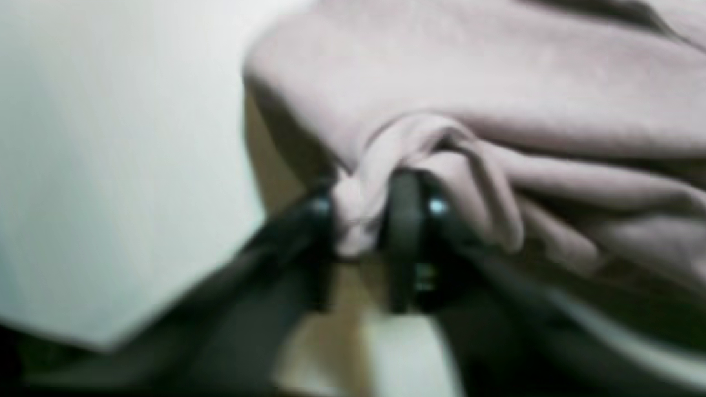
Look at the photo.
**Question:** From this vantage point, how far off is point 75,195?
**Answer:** 17.4 cm

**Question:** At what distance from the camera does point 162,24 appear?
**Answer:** 18.8 cm

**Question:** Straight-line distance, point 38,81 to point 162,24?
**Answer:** 6.7 cm

